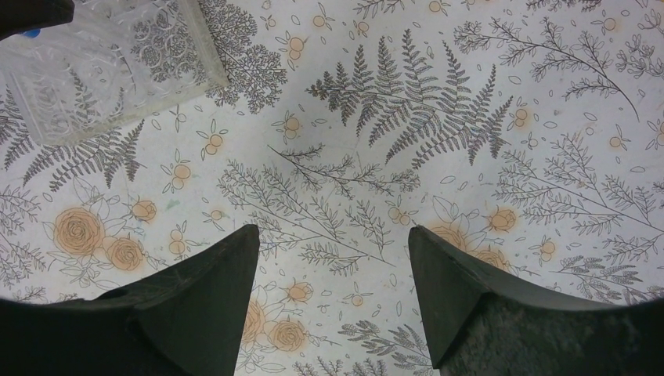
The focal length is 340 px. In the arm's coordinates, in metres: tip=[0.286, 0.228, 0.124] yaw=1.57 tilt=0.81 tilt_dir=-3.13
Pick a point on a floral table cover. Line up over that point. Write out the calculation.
Floral table cover: pixel (457, 117)
Where the gripper would land: (336, 205)
Offset right in the image ≈ 0.095 m
Offset up in the image ≈ 0.069 m
Image right, in the arm's axes = (cos(yaw), sin(yaw)) = (cos(1.57), sin(1.57)) = (0.001, 1.000)
Image up, in the arm's axes = (-sin(yaw), cos(yaw)) = (-1.000, 0.001)
Move = offset right * image right + offset up * image up = 0.095 * (0.001, 1.000) + 0.069 * (-1.000, 0.001) = (-0.069, 0.095) m
Target = tip + move = (0.286, 0.228) + (-0.069, 0.095) = (0.217, 0.323) m
Length of the move = sqrt((-0.069)^2 + 0.095^2) = 0.117 m
Lined up already (within 0.02 m)? 0.117 >= 0.02, so no
